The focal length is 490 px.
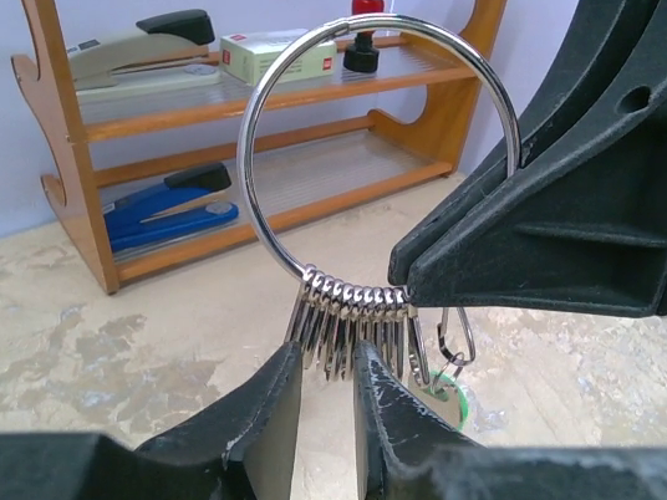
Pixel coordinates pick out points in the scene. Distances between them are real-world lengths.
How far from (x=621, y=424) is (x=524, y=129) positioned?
35.6 cm

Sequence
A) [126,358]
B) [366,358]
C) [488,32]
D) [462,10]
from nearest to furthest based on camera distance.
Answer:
1. [366,358]
2. [126,358]
3. [488,32]
4. [462,10]

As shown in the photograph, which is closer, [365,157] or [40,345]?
[40,345]

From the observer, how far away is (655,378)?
0.439 m

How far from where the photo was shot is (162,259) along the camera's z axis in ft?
1.527

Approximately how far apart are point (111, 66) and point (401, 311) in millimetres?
383

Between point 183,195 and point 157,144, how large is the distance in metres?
0.142

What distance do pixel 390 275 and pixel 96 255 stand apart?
13.65 inches

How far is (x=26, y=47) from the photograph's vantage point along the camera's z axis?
47.7 centimetres

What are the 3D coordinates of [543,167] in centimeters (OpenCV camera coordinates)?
(6.0, -2.3, 13.6)

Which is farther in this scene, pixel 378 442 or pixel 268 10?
pixel 268 10

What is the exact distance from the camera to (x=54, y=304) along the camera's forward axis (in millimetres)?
437

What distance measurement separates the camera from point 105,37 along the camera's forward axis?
413 mm

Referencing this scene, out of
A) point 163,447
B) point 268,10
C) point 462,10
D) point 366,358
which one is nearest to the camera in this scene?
point 163,447

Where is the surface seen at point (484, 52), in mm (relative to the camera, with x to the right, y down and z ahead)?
(189, -246, 604)

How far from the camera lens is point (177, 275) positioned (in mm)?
483

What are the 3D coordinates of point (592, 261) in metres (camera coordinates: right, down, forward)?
(0.083, 0.004, 0.151)

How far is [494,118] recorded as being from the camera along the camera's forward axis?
2.316 ft

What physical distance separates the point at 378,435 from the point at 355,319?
2.60 inches

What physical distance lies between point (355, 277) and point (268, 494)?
430 millimetres

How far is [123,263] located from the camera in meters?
0.456

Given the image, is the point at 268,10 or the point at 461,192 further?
the point at 268,10

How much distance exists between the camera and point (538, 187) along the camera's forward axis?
135mm
